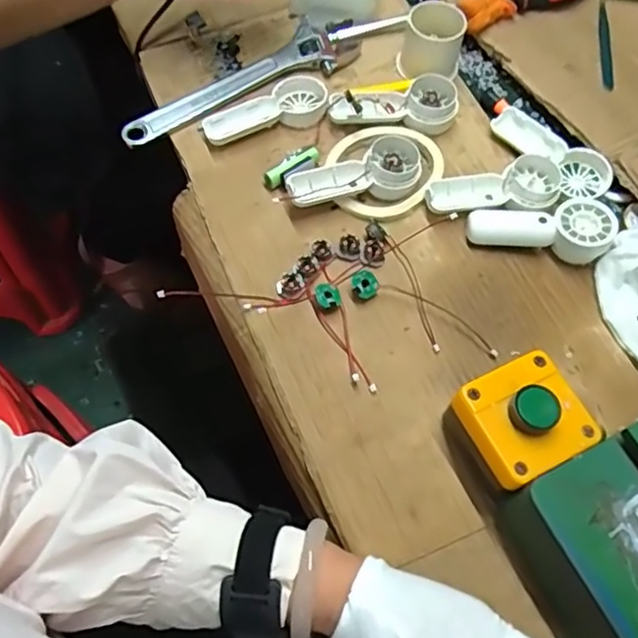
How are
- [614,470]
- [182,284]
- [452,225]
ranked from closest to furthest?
[614,470] → [452,225] → [182,284]

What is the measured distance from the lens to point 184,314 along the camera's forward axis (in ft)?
3.83

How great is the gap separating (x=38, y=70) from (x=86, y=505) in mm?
563

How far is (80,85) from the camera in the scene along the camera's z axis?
29.55 inches

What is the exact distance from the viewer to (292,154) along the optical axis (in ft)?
1.72

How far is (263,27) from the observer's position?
0.61 meters

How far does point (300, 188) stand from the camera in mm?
495

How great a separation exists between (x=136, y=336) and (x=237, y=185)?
0.74 meters

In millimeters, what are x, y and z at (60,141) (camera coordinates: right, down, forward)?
(-333, -228, 811)

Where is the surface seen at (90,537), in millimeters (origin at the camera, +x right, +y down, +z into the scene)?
(-123, 118, 337)

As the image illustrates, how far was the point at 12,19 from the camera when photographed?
0.47 m

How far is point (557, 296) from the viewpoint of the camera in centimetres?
49.0

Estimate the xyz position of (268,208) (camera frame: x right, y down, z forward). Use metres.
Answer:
(-0.041, -0.090, 0.510)

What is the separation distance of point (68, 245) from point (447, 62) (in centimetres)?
81.8

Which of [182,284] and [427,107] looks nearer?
[427,107]

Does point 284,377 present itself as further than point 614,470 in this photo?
Yes

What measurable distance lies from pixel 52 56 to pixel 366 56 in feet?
1.18

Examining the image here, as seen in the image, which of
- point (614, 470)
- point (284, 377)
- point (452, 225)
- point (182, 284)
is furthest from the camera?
point (182, 284)

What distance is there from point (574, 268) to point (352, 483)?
0.825 feet

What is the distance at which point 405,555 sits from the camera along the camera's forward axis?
0.40 meters

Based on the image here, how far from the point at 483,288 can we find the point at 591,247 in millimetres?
87

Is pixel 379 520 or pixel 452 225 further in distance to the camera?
pixel 452 225

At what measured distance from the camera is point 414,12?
0.55m
